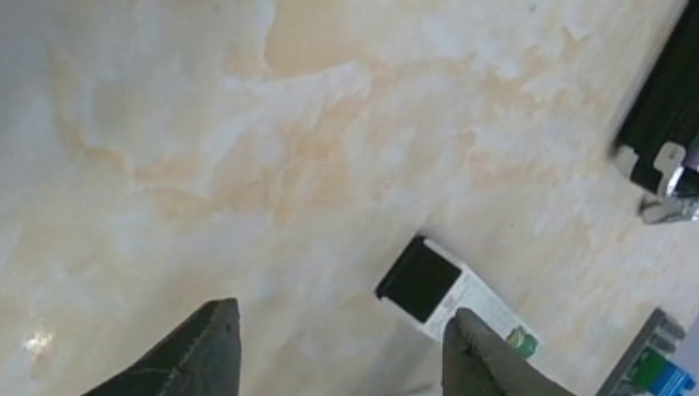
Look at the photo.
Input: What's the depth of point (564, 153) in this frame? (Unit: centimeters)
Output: 36.2 centimeters
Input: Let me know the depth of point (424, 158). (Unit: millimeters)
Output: 276 millimeters
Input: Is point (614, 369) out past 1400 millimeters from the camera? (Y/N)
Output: N
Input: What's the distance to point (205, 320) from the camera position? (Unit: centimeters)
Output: 13.1 centimeters
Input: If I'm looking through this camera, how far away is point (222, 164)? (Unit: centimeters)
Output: 20.4 centimeters
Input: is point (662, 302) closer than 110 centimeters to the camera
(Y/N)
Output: Y
